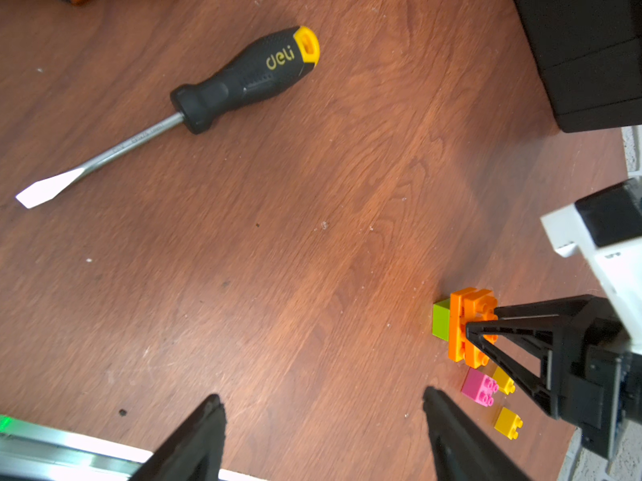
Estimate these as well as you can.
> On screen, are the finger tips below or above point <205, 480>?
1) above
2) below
1)
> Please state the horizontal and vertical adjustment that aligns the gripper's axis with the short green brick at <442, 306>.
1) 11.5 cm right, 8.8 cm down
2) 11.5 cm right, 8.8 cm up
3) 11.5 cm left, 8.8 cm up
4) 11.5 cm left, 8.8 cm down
1)
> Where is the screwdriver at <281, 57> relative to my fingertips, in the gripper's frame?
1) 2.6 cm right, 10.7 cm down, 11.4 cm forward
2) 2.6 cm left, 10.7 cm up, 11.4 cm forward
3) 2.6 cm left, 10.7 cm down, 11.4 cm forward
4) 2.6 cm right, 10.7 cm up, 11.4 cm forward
2)
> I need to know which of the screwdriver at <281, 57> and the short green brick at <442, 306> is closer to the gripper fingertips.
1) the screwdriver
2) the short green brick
1)
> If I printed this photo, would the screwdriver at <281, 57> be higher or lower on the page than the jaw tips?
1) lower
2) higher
2)
